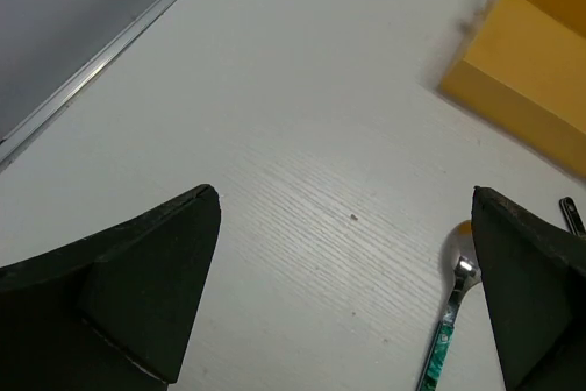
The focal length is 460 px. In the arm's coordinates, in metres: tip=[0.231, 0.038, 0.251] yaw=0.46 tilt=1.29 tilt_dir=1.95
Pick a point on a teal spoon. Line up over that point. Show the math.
Teal spoon: pixel (444, 339)
Where the gripper would land: (270, 276)
Offset right in the picture ≈ 0.146 m
Offset up in the picture ≈ -0.046 m
Picture right, in the arm's axes = (cos(yaw), sin(yaw)) = (cos(0.46), sin(0.46)) = (0.896, 0.444)
Picture up, in the arm's axes = (-sin(yaw), cos(yaw)) = (-0.444, 0.896)
Move = offset right × picture right + offset up × picture up = 0.146 × (0.896, 0.444) + (-0.046) × (-0.444, 0.896) = (0.151, 0.024) m
Target = tip + move = (0.231, 0.038) + (0.151, 0.024) = (0.382, 0.062) m
Length of the move = √(0.151² + 0.024²) = 0.153 m
Lined up already (within 0.02 m)? 0.153 ≥ 0.02, so no
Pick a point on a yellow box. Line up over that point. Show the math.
Yellow box: pixel (555, 65)
Where the gripper would land: (270, 276)
Offset right in the picture ≈ 0.301 m
Offset up in the picture ≈ 0.241 m
Picture right, in the arm's axes = (cos(yaw), sin(yaw)) = (cos(0.46), sin(0.46)) = (0.896, 0.444)
Picture up, in the arm's axes = (-sin(yaw), cos(yaw)) = (-0.444, 0.896)
Move = offset right × picture right + offset up × picture up = 0.301 × (0.896, 0.444) + 0.241 × (-0.444, 0.896) = (0.163, 0.350) m
Target = tip + move = (0.231, 0.038) + (0.163, 0.350) = (0.394, 0.388) m
Length of the move = √(0.163² + 0.350²) = 0.386 m
Lined up already (within 0.02 m)? 0.386 ≥ 0.02, so no
